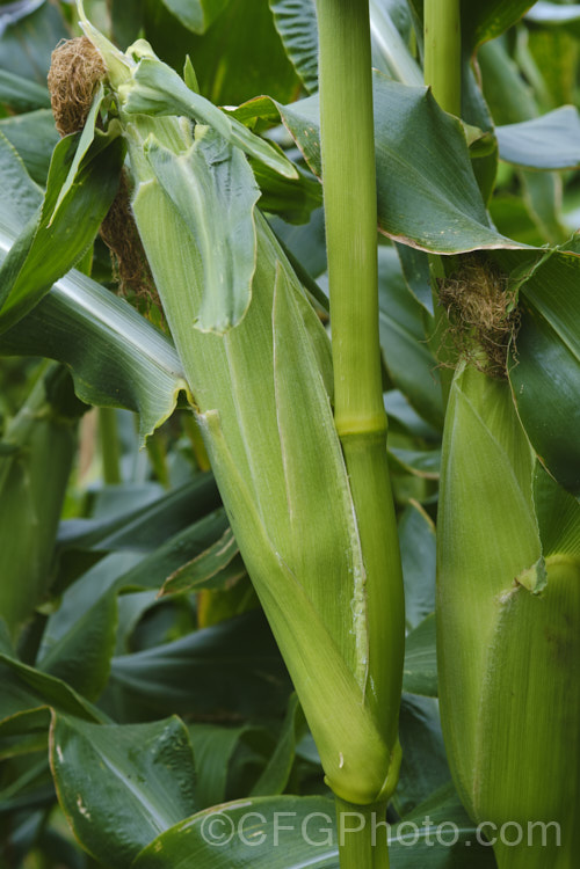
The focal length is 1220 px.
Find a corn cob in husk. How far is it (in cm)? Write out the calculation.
Position in the image: (263, 425)
Opposite edges: (142, 43), (385, 796)
Size in pixels = sqrt((385 - 142)^2 + (796 - 43)^2) = 791 px
True size: about 28.2 cm
Distance = focal length * true size / size in pixels = 1220 * 28.2 / 791 = 43.5 cm
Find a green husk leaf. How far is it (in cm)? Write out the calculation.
Position in the image: (214, 220)
Opposite edges: (197, 125), (237, 325)
Size in pixels = sqrt((237 - 197)^2 + (325 - 125)^2) = 204 px
True size: about 7.1 cm
Distance = focal length * true size / size in pixels = 1220 * 7.1 / 204 = 42.5 cm
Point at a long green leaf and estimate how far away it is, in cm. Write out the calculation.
Position in the image: (408, 168)
Opposite edges: (262, 99), (520, 247)
Size in pixels = sqrt((520 - 262)^2 + (247 - 99)^2) = 297 px
True size: about 11.7 cm
Distance = focal length * true size / size in pixels = 1220 * 11.7 / 297 = 48.1 cm
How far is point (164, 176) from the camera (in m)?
0.439
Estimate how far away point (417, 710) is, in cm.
61.2
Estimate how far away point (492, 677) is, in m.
0.456
